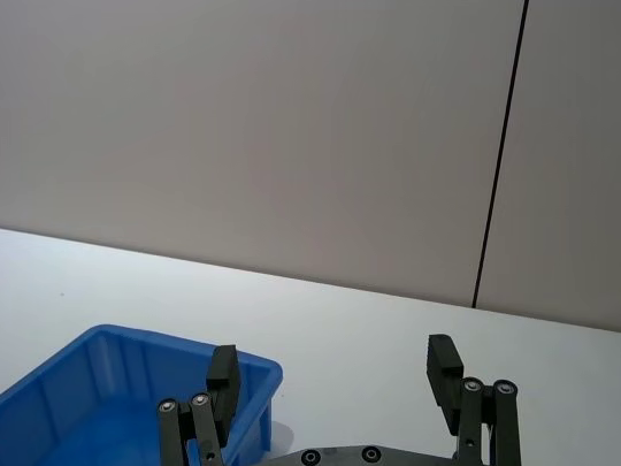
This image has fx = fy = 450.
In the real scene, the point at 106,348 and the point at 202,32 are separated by 378mm, point to point.
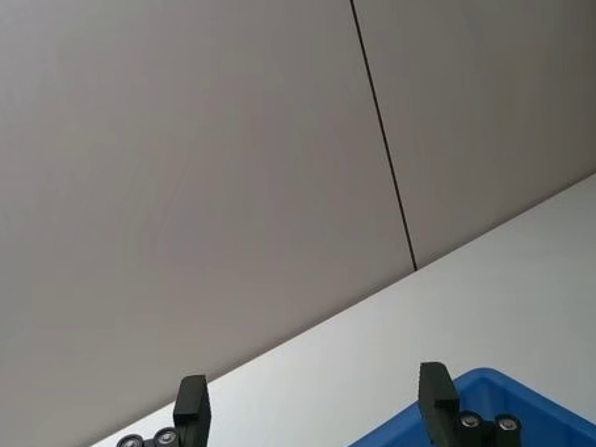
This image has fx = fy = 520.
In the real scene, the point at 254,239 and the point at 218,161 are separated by 91mm, point to point.
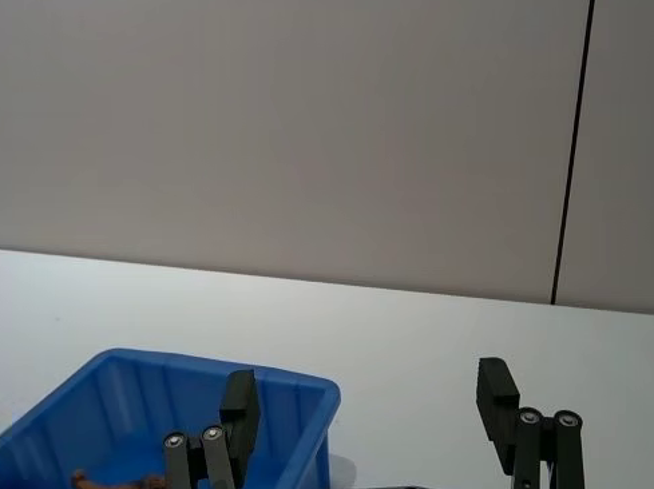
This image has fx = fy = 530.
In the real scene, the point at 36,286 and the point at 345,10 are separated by 469mm, point to point.
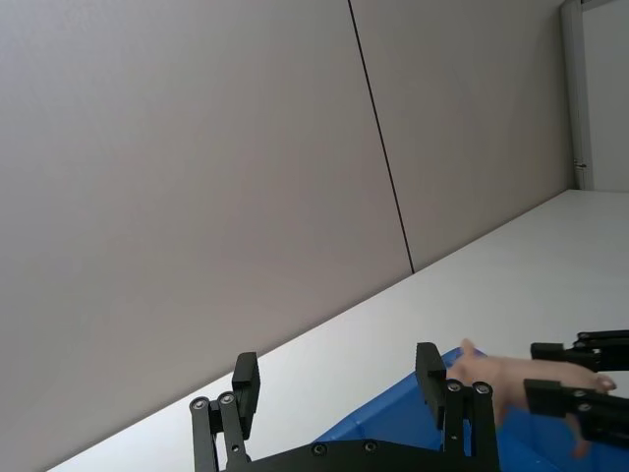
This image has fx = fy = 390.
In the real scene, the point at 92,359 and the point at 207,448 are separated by 381mm, point to point.
